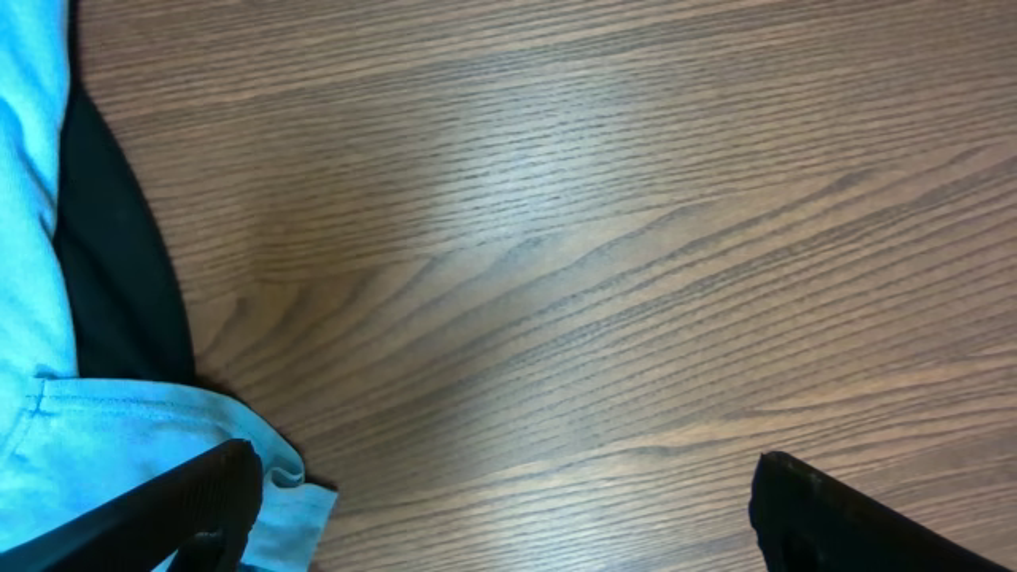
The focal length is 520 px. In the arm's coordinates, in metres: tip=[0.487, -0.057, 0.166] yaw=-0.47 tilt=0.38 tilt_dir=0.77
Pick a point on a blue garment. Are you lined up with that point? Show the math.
Blue garment: pixel (97, 434)
Going straight down, the gripper lands at: (465, 319)
Error right in the picture ≈ -0.159 m
Error up in the picture ≈ -0.044 m
Picture right, in the arm's axes = (cos(yaw), sin(yaw)) = (cos(-0.47), sin(-0.47)) = (0.892, -0.453)
Picture up, in the arm's axes = (-sin(yaw), cos(yaw)) = (0.453, 0.892)
Move = error right × picture right + error up × picture up = -0.159 × (0.892, -0.453) + (-0.044) × (0.453, 0.892) = (-0.162, 0.033) m
Target = tip + move = (0.487, -0.057) + (-0.162, 0.033) = (0.325, -0.024) m
Distance to move = √((-0.162)² + 0.033²) = 0.165 m
Lined up (within 0.02 m)? 0.165 ≥ 0.02, so no
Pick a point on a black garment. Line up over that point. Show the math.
Black garment: pixel (129, 312)
Going straight down, the gripper lands at: (465, 319)
Error right in the picture ≈ -0.152 m
Error up in the picture ≈ 0.007 m
Picture right, in the arm's axes = (cos(yaw), sin(yaw)) = (cos(-0.47), sin(-0.47)) = (0.892, -0.453)
Picture up, in the arm's axes = (-sin(yaw), cos(yaw)) = (0.453, 0.892)
Move = error right × picture right + error up × picture up = -0.152 × (0.892, -0.453) + 0.007 × (0.453, 0.892) = (-0.132, 0.075) m
Target = tip + move = (0.487, -0.057) + (-0.132, 0.075) = (0.355, 0.018) m
Distance to move = √((-0.132)² + 0.075²) = 0.152 m
Already lined up (within 0.02 m)? 0.152 ≥ 0.02, so no
